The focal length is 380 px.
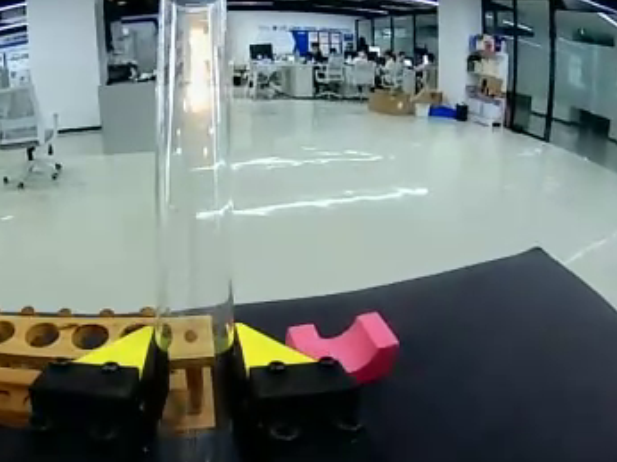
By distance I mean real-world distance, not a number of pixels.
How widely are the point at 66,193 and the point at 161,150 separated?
9.896 feet

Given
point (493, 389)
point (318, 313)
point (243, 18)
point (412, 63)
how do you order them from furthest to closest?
point (412, 63) → point (243, 18) → point (318, 313) → point (493, 389)

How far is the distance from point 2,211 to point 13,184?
0.643 m

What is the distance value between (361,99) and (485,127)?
2308 millimetres

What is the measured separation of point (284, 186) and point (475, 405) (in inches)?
110.04

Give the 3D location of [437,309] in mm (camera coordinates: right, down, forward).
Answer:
(139, 83, 377)

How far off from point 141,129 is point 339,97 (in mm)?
3931

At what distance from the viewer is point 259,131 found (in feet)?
14.450

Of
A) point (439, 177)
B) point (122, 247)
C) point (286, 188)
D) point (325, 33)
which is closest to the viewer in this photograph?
point (122, 247)

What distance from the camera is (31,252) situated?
1.702 m

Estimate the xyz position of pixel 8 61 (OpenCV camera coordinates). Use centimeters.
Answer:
(-438.1, -254.9, 388.9)

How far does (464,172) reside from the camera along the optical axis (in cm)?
374.6

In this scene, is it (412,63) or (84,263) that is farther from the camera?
(412,63)

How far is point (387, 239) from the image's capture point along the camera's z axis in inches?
93.22

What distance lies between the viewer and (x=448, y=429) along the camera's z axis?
243 millimetres

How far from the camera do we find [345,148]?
405.7 cm

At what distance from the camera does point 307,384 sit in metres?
0.082

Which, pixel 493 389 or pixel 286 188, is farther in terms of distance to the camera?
pixel 286 188

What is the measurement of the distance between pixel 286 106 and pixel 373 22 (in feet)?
7.671

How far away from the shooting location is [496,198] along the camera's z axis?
123.10 inches

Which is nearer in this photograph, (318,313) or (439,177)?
(318,313)

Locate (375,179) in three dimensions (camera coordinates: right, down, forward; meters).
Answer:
(0.607, -0.444, 3.322)

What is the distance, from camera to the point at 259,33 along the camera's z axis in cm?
548.0
